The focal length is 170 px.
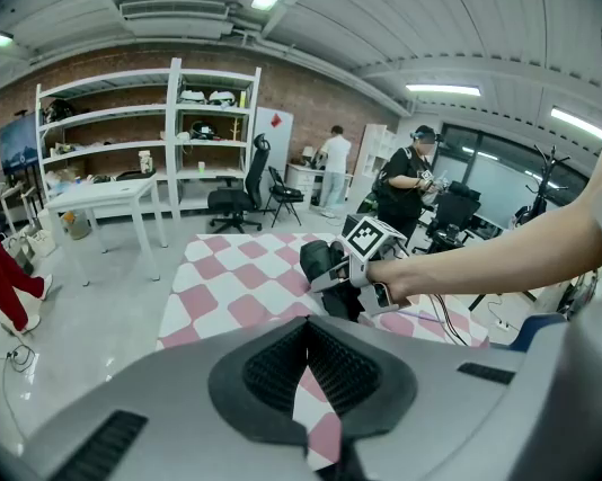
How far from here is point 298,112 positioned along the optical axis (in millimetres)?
2648

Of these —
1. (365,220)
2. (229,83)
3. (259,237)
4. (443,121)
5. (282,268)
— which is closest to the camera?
(365,220)

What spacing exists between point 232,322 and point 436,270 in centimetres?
37.1

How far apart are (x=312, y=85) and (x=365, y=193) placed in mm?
2549

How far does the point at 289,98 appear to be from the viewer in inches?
96.72

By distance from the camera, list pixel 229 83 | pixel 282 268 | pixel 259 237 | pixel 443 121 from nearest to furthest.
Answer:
pixel 282 268 → pixel 259 237 → pixel 229 83 → pixel 443 121

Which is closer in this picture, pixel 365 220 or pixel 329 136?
pixel 365 220

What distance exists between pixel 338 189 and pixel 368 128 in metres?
1.847

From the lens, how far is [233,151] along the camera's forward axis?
2.556 m

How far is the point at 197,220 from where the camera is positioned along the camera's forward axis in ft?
7.142

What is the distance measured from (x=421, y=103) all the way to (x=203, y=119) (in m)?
4.855

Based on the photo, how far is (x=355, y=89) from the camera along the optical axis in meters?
2.767

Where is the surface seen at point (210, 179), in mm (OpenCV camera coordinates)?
(-1618, -1062, 2730)

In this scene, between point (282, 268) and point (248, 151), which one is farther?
point (248, 151)

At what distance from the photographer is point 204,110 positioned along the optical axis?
183.1 cm

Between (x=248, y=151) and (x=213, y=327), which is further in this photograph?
(x=248, y=151)

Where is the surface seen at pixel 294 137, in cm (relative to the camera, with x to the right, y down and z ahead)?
(-13.1, -193.5, 290.1)

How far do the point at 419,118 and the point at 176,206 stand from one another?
553.7 cm

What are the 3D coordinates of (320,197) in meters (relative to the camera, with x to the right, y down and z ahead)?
(0.369, -0.806, 3.121)

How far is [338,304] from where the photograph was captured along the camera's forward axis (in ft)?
1.028

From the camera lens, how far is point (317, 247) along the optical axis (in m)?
0.385

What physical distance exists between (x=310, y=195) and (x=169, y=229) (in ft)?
7.560

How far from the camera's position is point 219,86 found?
184.7cm
